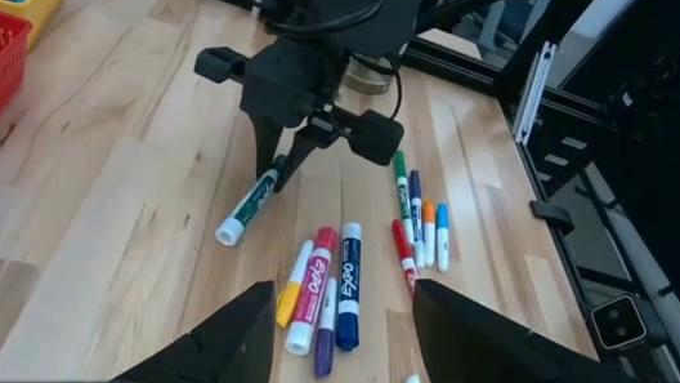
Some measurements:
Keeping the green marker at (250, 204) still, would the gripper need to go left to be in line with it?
Yes
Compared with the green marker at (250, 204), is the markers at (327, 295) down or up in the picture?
Down
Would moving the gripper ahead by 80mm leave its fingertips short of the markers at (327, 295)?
Yes
